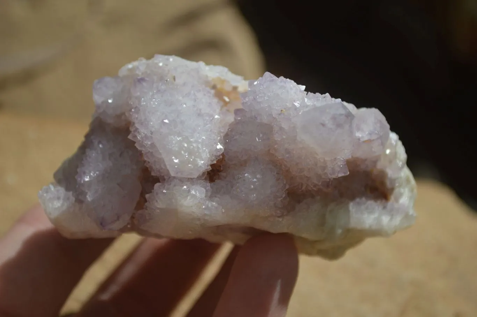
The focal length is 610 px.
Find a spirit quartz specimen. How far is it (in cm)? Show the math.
Pixel: (230, 161)
Endpoints: (76, 152), (410, 175)
Size in pixels = sqrt((410 - 76)**2 + (175 - 152)**2) = 335 px
Actual size ~ 8.9 cm
Depth = focal length * actual size / size in pixels = 610 * 8.9 / 335 = 16.2 cm
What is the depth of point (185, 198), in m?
0.156
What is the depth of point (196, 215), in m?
0.157
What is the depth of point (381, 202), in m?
0.169
